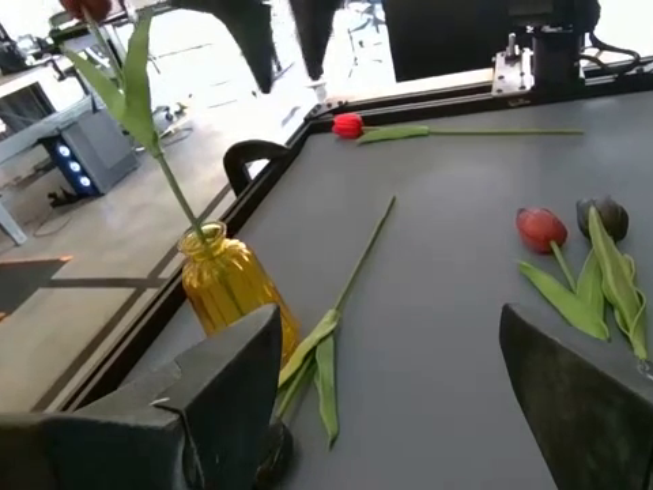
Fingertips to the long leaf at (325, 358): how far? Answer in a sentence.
Right now, the long leaf at (325, 358) is 0.224 metres from the gripper tips.

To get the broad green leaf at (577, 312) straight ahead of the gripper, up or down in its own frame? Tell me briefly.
You'd move down.

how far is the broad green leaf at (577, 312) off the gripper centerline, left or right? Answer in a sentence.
With respect to the gripper tips, the lateral displacement of the broad green leaf at (577, 312) is 0.146 metres right.

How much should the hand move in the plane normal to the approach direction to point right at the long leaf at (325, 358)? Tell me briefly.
The gripper should go 0.029 metres left and 0.130 metres down.

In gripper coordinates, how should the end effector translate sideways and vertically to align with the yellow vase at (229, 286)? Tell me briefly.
You'd move 0.091 metres left and 0.068 metres down.

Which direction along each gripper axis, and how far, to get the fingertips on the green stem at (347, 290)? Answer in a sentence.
The gripper should go 0.013 metres left, 0.111 metres down and 0.256 metres forward.

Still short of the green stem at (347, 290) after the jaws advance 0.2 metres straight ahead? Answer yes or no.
yes

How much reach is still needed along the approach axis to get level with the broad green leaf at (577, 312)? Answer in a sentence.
In the pointing direction, the distance still to close between the jaws and the broad green leaf at (577, 312) is 0.173 metres.

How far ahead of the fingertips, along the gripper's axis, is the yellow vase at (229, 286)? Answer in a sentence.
The remaining forward travel before the fingers are even with the yellow vase at (229, 286) is 0.170 metres.

